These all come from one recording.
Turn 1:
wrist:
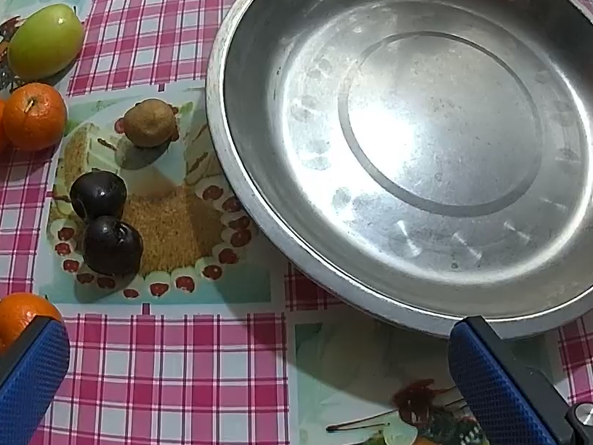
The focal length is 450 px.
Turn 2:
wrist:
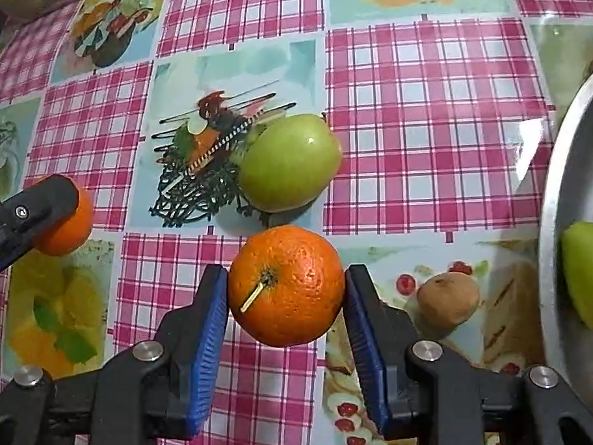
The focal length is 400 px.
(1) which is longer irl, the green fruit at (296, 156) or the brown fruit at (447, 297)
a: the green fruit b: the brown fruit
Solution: a
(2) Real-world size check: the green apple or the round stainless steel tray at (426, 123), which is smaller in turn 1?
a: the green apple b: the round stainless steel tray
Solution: a
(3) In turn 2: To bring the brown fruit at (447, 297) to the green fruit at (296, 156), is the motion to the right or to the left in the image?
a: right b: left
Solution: b
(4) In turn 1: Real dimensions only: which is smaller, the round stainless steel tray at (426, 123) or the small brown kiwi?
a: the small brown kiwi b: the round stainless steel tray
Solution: a
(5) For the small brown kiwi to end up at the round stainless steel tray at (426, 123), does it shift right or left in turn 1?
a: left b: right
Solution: b
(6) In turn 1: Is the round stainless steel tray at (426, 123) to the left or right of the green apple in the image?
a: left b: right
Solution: b
